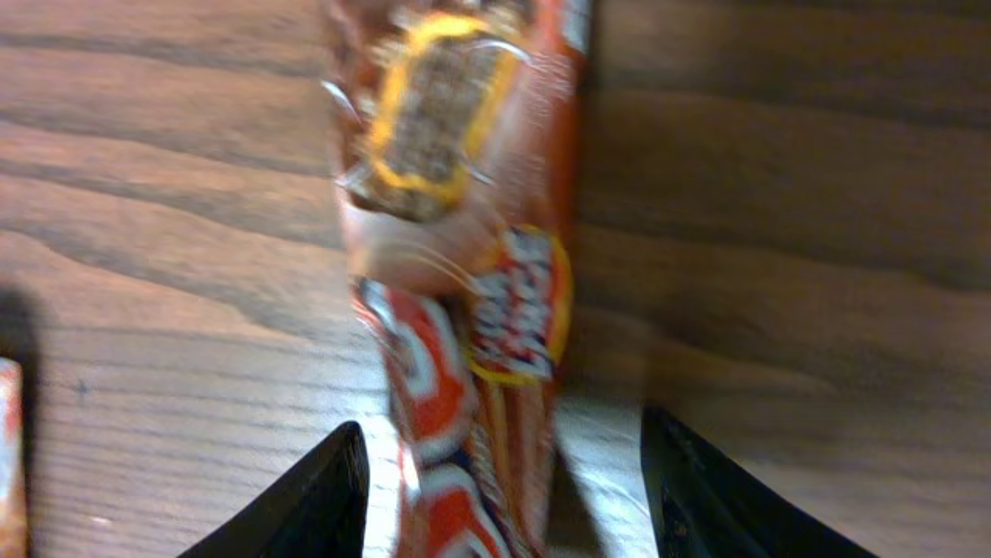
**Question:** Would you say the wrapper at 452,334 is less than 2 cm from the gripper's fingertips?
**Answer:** no

